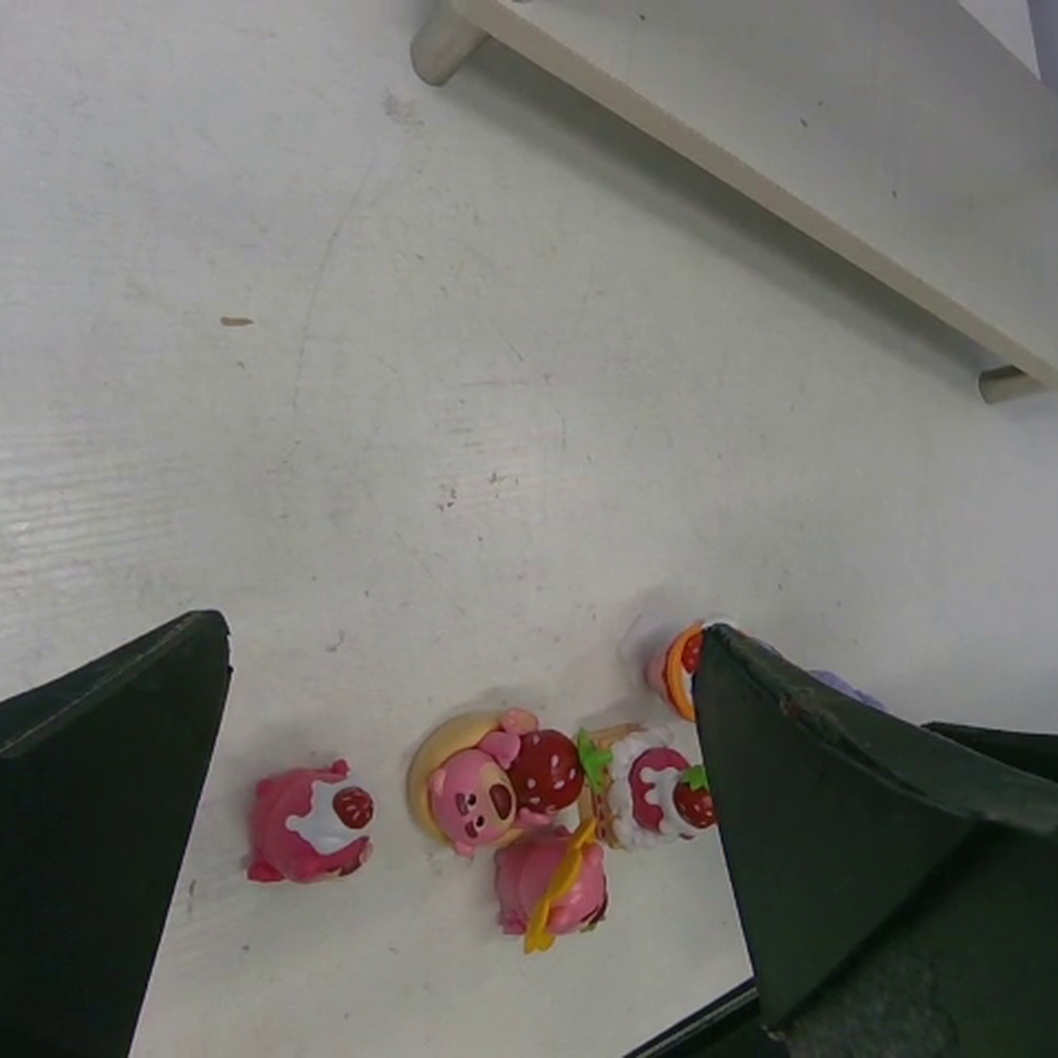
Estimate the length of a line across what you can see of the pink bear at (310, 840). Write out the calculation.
True size ≈ 3.5 cm
Opposite edges: (310, 770), (310, 880)
Size in the image = 880 − 770 = 110 px
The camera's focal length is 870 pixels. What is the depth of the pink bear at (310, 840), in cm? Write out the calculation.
Depth = focal length × true size / size in the image = 870 × 3.5 / 110 = 27.7 cm
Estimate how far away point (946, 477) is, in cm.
57.6
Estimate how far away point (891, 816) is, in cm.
7.7
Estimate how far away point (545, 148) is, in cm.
42.1
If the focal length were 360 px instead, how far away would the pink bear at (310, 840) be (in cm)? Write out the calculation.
Depth = focal length × true size / size in the image = 360 × 3.5 / 110 = 11.5 cm
